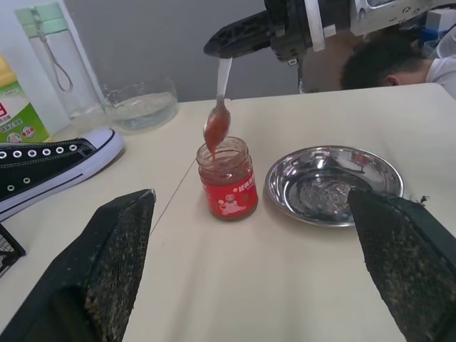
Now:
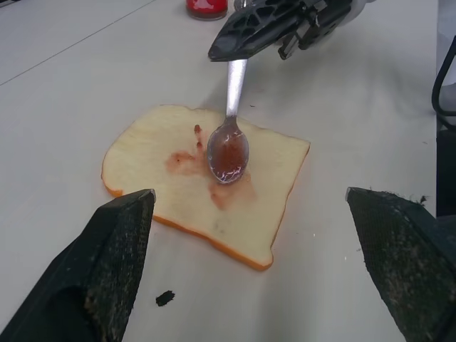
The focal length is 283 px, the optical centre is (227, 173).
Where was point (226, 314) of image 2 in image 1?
out of view
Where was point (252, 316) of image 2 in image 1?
out of view
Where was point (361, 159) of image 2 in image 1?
out of view
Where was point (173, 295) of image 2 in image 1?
out of view
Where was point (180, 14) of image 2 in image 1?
[206, 218]
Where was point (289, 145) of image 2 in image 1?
out of view
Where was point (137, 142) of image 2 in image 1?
out of view
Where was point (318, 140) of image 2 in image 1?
out of view
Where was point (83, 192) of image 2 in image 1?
out of view
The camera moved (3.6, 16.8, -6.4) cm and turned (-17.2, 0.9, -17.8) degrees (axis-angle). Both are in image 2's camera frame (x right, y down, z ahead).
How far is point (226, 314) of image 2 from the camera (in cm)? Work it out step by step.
Match in image 1: out of view, so can't triangulate
Depth by eye ≈ 15.4 cm
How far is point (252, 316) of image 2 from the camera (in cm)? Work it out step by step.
Match in image 1: out of view, so can't triangulate
Depth by eye ≈ 15.3 cm
